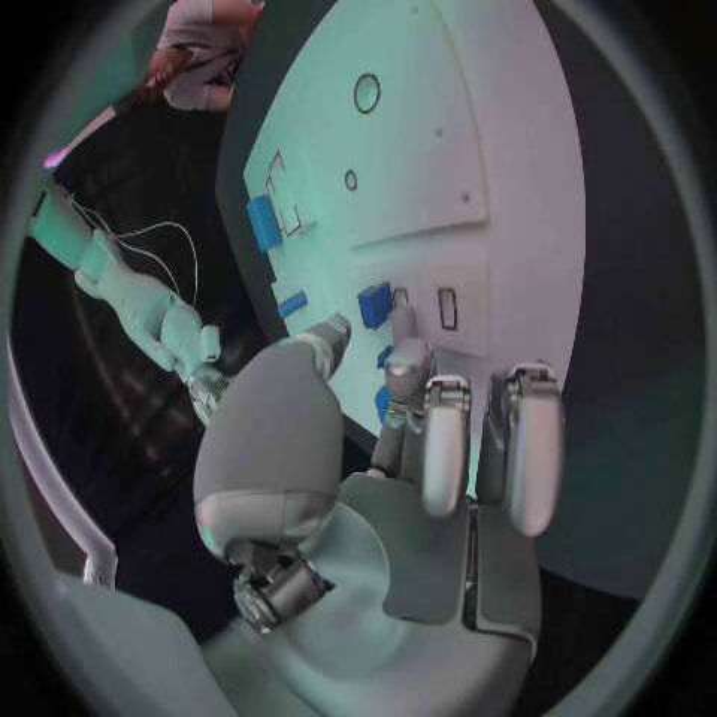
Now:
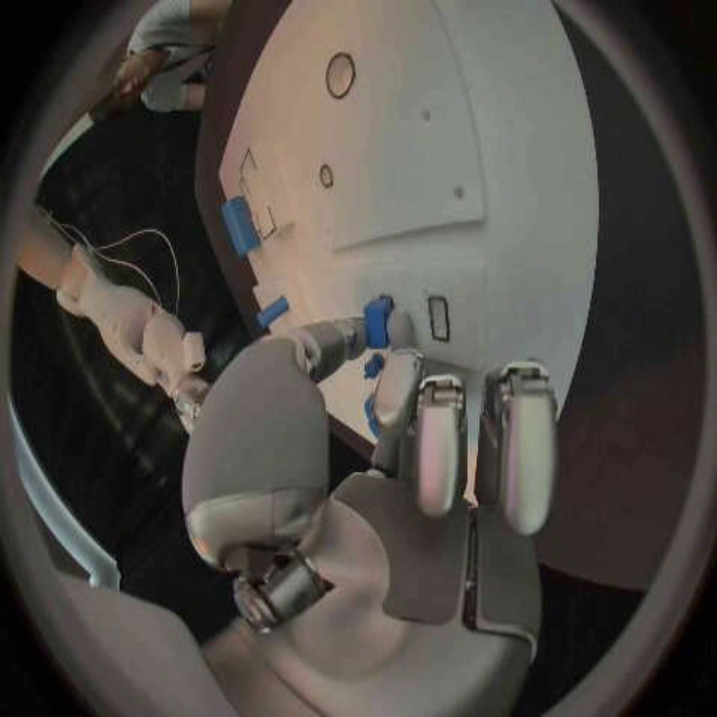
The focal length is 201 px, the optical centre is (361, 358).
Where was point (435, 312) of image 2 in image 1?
[444, 304]
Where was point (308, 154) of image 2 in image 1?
[334, 160]
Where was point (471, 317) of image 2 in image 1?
[475, 308]
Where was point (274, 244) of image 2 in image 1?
[296, 241]
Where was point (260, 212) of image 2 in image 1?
[285, 211]
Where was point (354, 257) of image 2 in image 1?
[373, 254]
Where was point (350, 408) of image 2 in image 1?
[360, 403]
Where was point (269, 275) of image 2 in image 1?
[289, 271]
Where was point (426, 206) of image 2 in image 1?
[437, 210]
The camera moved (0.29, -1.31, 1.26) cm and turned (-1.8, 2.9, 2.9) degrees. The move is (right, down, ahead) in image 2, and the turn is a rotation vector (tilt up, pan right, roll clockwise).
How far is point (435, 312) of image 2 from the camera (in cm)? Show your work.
Match in image 1: (444, 304)
Lens distortion: too large to triangulate
Estimated depth ≈ 11.1 cm
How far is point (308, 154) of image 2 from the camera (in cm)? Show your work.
Match in image 1: (334, 160)
Lens distortion: too large to triangulate
Estimated depth ≈ 10.8 cm
